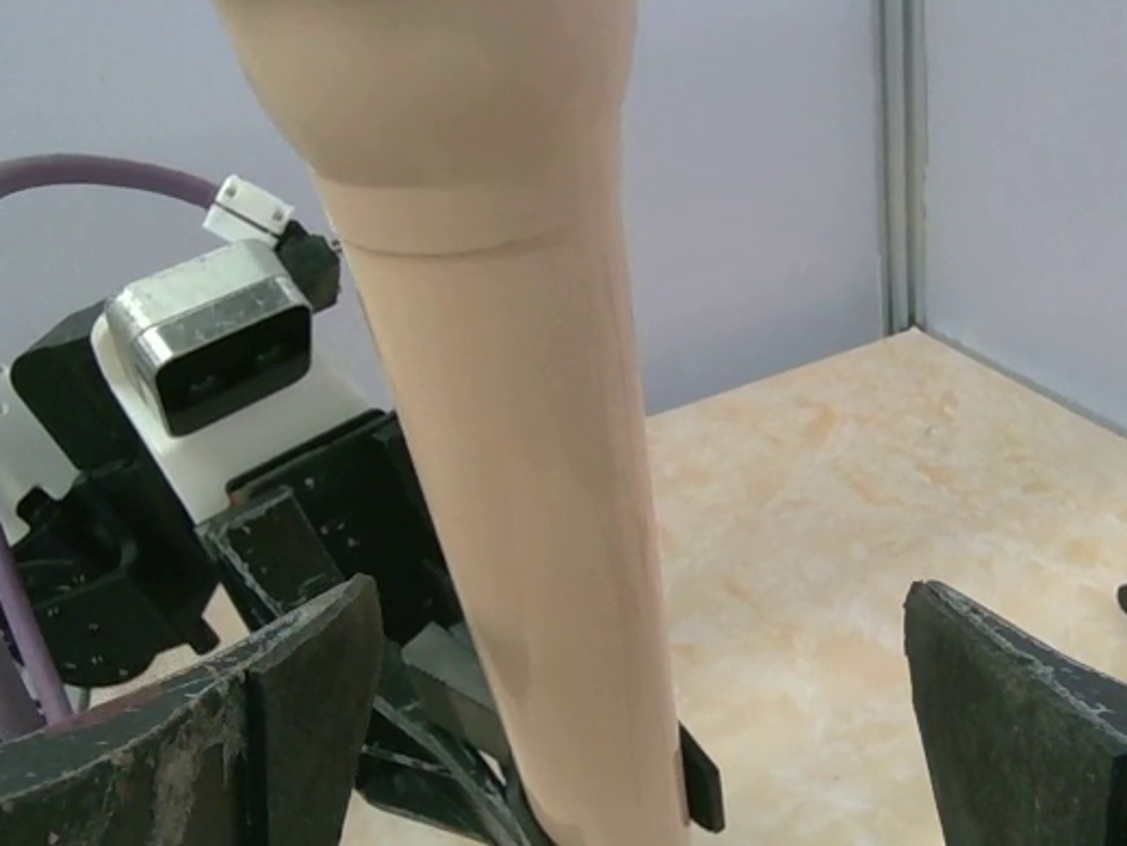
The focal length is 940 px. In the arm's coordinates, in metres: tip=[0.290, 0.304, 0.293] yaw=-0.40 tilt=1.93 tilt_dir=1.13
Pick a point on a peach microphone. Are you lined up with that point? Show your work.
Peach microphone: pixel (434, 57)
Spot straight below the gripper: (643, 604)
Gap right in the picture: about -0.012 m
Gap up in the picture: about -0.014 m (measured parallel to the ground, though from here the point appears above the landing spot)
Picture right, in the arm's axes = (cos(yaw), sin(yaw)) = (cos(-0.40), sin(-0.40)) = (0.921, -0.389)
Picture up, in the arm's axes = (-sin(yaw), cos(yaw)) = (0.389, 0.921)
Move = gap right * picture right + gap up * picture up = -0.012 * (0.921, -0.389) + (-0.014) * (0.389, 0.921) = (-0.016, -0.008) m
New position = tip + move = (0.290, 0.304) + (-0.016, -0.008) = (0.274, 0.296) m
Length of the move = sqrt((-0.016)^2 + (-0.008)^2) = 0.018 m
Lined up (within 0.02 m)? 0.018 < 0.02, so yes
